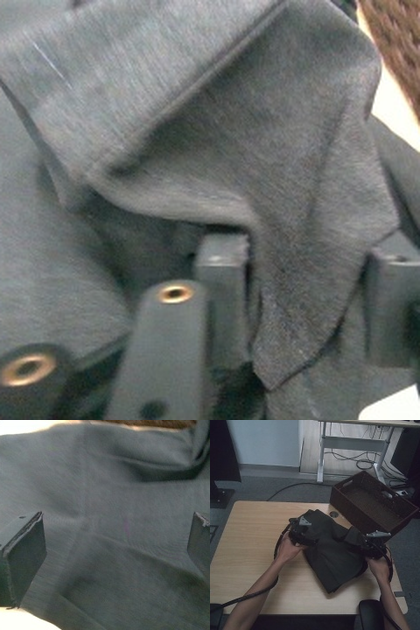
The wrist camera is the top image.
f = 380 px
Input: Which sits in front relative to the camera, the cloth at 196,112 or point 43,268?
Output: cloth at 196,112
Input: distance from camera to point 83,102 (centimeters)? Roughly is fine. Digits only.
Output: 10
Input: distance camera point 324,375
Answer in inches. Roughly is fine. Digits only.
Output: 4
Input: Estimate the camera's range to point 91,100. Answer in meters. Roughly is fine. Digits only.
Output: 0.10
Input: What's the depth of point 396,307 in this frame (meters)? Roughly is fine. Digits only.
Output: 0.08
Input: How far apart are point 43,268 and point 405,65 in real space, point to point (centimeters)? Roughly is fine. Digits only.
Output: 22
